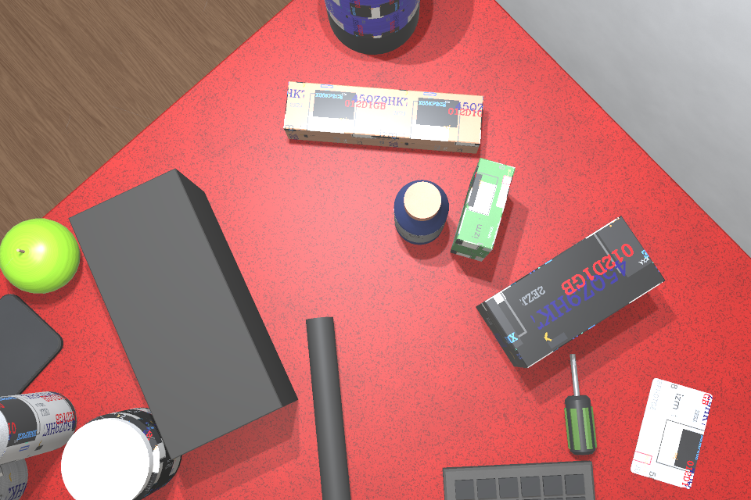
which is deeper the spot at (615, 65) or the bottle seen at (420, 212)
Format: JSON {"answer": "spot at (615, 65)"}
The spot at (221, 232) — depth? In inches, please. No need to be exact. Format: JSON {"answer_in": 29}
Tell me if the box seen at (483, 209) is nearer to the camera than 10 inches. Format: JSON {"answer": false}
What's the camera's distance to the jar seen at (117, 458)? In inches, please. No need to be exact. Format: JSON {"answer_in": 24}
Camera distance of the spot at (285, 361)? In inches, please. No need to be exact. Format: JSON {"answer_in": 28}
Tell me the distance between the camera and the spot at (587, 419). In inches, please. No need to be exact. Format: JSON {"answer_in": 27}
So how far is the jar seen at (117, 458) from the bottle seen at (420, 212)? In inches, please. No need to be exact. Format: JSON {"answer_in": 12}
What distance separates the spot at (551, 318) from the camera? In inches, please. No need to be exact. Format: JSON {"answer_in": 25}
